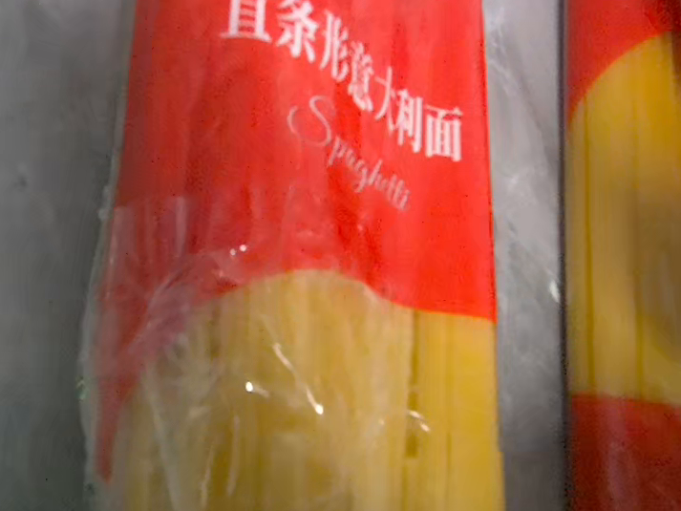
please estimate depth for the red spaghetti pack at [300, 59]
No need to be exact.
10 centimeters.
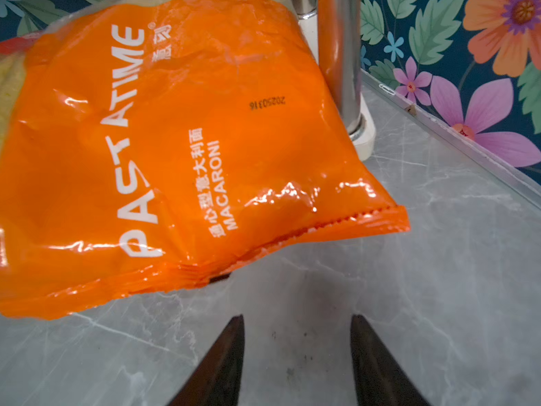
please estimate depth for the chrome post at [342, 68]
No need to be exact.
10 centimeters.
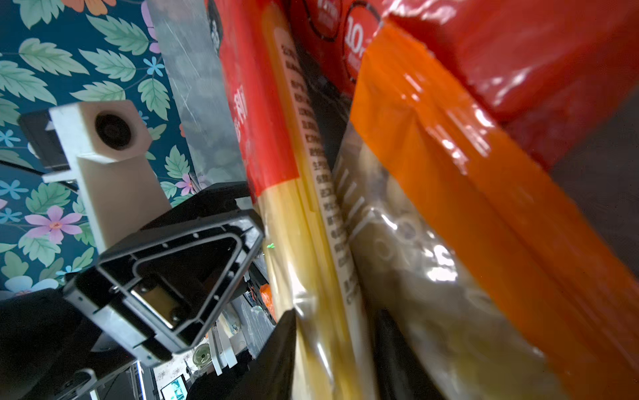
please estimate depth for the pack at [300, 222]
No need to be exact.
8 centimeters.
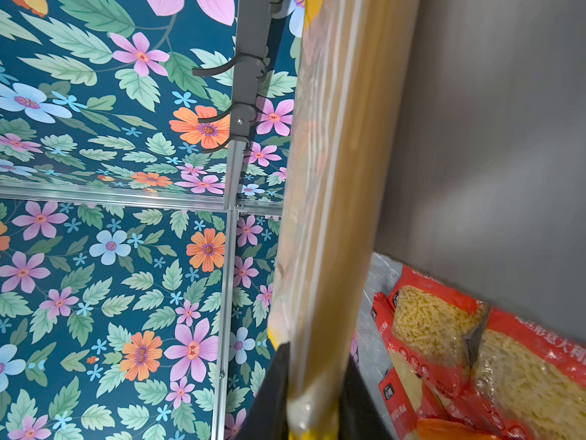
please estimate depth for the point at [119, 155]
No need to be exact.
52 centimeters.
